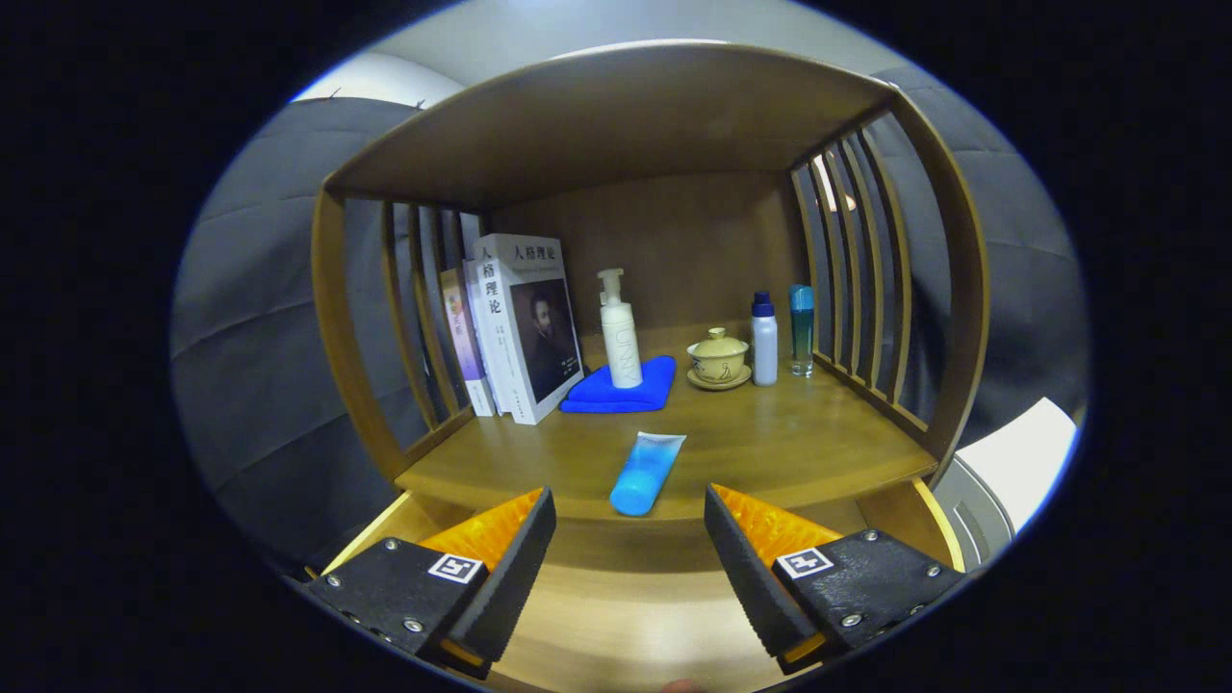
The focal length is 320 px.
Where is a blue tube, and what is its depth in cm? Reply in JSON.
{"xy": [645, 472], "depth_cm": 21.0}
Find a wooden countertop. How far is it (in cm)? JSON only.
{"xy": [770, 443], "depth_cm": 25.7}
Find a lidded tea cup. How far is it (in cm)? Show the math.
Location: (718, 361)
Edge pixels: (690, 359), (745, 359)
Span in the image = 745 - 690 = 55 px
Actual span ≈ 7.1 cm
Depth = focal length · actual span / span in the image = 320 · 7.1 / 55 = 41.3 cm
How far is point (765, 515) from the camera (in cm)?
10.6
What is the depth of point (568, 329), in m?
0.48
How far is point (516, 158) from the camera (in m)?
0.28
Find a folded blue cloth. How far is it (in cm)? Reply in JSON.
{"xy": [621, 393], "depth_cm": 38.7}
